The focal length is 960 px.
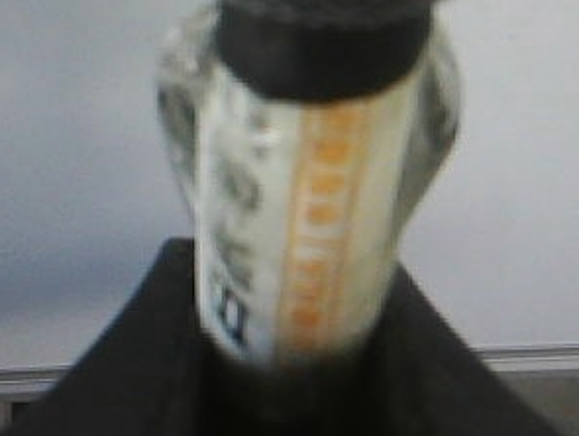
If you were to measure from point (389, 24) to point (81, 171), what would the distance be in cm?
14.8

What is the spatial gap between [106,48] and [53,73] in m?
0.013

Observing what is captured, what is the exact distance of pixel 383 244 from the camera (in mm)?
89

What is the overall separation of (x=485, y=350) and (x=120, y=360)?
20.8 cm

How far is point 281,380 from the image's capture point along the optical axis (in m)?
0.098

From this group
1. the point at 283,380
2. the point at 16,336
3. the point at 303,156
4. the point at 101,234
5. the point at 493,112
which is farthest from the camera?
the point at 16,336

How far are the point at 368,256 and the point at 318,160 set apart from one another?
1.5 centimetres

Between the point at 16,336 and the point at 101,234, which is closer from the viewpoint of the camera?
the point at 101,234

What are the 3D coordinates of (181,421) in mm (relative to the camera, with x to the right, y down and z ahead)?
(-9, 17, 85)

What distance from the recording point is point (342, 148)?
0.248 ft

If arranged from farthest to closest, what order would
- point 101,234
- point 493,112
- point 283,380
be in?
1. point 101,234
2. point 493,112
3. point 283,380

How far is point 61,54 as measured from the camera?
17.3 cm

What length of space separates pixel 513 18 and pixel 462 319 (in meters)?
0.119

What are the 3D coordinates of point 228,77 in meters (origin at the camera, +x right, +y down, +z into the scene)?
(-0.005, -0.011, 0.074)

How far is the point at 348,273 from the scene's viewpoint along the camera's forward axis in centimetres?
8.8

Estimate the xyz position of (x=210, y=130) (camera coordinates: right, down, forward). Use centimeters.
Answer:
(-0.7, -0.7, 8.0)

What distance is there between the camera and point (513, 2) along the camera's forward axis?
164 millimetres

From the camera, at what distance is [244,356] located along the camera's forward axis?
0.317ft

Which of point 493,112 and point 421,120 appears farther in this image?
point 493,112

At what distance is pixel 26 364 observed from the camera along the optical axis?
0.290 meters

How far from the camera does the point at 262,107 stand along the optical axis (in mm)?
73

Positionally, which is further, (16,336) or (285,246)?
(16,336)

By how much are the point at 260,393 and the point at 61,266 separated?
0.494 ft
